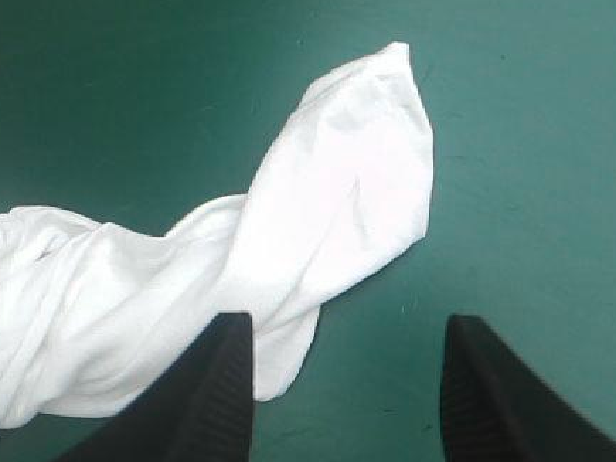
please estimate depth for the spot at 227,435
0.103 meters

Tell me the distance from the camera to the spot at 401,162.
0.331 meters

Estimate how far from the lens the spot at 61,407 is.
0.331 meters

